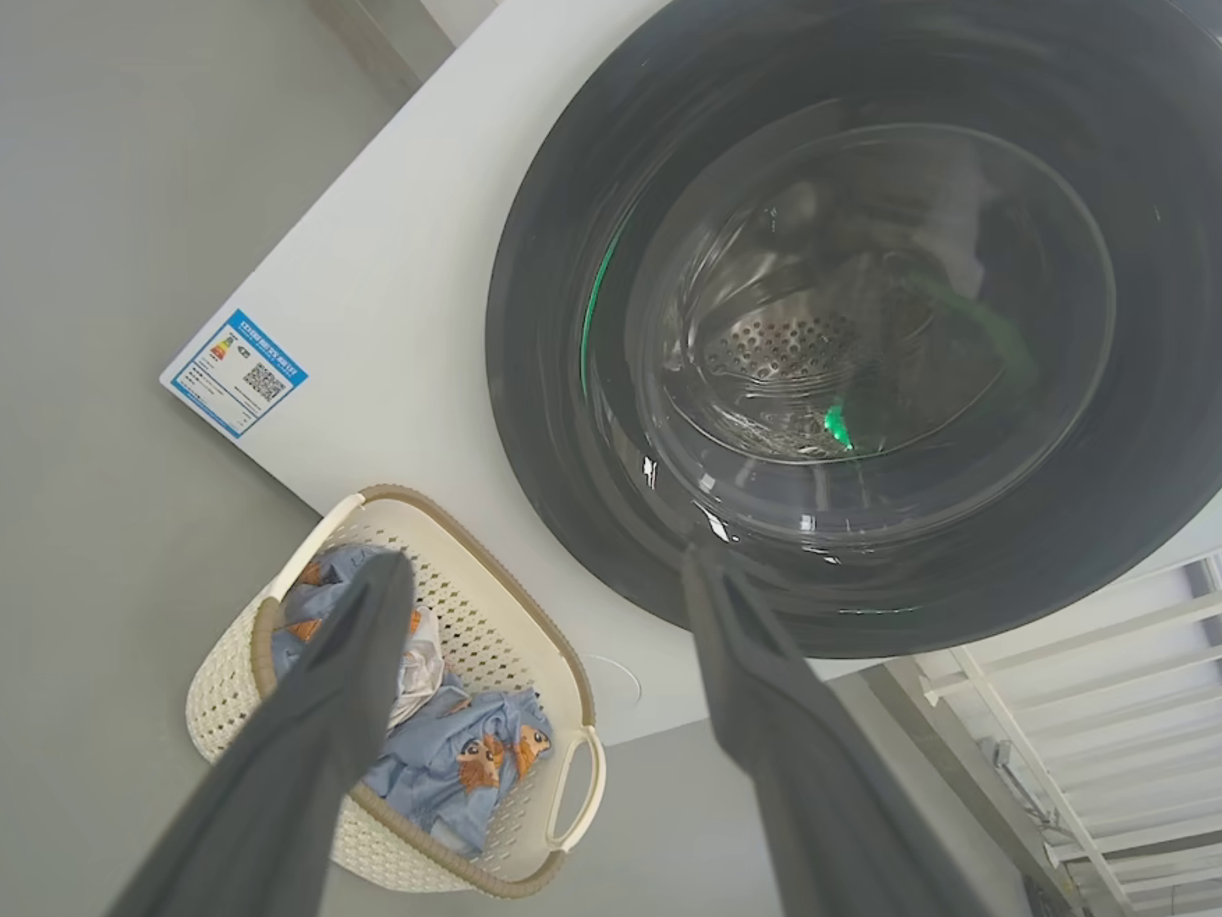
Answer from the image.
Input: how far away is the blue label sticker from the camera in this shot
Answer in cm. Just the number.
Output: 49.8
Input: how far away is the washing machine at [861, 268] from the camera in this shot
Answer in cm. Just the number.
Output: 43.5
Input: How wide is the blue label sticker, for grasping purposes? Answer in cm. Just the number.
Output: 6.3
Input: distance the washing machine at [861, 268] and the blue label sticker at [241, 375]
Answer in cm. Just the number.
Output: 43.4
